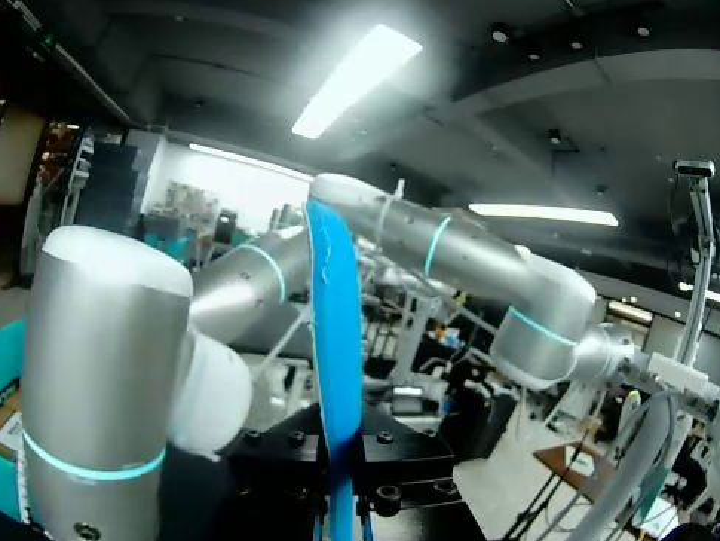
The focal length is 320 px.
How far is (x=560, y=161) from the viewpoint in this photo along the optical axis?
113.28 inches

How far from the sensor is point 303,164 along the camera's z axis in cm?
457.1

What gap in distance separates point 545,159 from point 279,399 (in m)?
3.60

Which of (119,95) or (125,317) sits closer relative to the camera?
(125,317)

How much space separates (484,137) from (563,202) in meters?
1.59

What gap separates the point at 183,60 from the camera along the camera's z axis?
268.9 cm

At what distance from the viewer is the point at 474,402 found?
195.0cm

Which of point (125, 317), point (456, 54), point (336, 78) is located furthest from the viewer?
point (456, 54)

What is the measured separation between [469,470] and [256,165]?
4864 mm

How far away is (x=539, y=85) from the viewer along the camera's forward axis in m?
1.65

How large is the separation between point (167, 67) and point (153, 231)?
2989 millimetres

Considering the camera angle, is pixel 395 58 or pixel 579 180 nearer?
pixel 395 58

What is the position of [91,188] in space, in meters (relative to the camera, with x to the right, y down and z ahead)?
(-1.383, -0.468, 1.149)

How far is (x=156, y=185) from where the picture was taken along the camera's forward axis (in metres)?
4.02

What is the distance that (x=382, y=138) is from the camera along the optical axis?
3410mm

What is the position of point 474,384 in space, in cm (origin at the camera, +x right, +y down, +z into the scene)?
(85.3, 81.9, 209.9)

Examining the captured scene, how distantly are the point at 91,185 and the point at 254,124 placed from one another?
356.3 cm

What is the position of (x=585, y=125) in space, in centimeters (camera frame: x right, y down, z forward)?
(210.4, -137.6, 212.4)

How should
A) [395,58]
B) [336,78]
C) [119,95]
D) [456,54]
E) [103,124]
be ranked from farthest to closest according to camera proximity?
1. [103,124]
2. [119,95]
3. [456,54]
4. [336,78]
5. [395,58]

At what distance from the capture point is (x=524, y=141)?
9.502 feet

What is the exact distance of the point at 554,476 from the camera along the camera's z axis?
0.93m

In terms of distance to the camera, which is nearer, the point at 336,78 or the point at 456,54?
the point at 336,78

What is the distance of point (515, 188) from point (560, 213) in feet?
2.71
